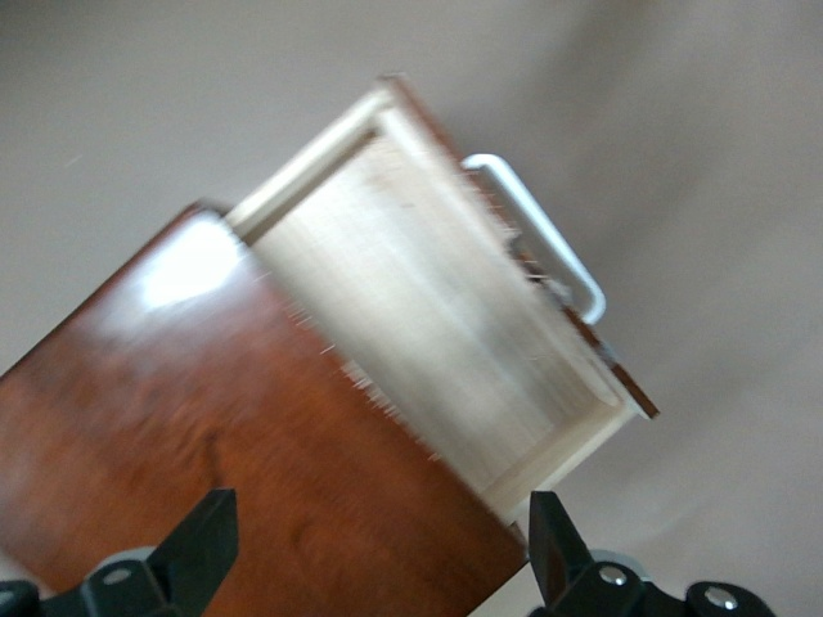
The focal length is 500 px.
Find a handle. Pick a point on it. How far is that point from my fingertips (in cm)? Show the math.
Where the fingertips would meet: pixel (384, 502), depth: about 16.4 cm
Handle: pixel (549, 247), depth: about 43.0 cm
Forward = object depth - fingertip depth = 43.0 - 16.4 = 26.6 cm
Right of the fingertips: about 12.6 cm
Down from the fingertips: about -12.0 cm
Total distance = sqrt(forward^2 + right^2 + down^2) = sqrt(26.6^2 + 12.6^2 + (-12.0)^2) = 31.8 cm
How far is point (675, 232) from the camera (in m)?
0.556
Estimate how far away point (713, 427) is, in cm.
59.6
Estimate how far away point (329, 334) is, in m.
0.419
